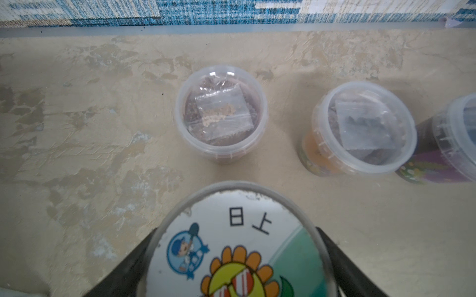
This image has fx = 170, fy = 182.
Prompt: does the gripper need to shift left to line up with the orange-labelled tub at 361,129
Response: No.

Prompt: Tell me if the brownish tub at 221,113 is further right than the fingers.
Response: No.

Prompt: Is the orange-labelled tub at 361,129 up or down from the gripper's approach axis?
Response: Up.

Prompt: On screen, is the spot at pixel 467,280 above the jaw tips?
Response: No.

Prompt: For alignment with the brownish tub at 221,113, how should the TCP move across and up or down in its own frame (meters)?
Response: 0.012 meters to the left / 0.053 meters up.

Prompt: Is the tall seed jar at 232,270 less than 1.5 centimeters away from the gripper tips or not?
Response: No.

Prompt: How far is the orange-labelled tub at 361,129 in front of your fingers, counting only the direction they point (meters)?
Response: Approx. 0.057 meters.

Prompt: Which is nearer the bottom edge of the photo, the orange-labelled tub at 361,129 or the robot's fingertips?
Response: The robot's fingertips.

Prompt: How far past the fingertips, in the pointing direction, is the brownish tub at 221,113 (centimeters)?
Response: Approx. 6.1 centimeters.

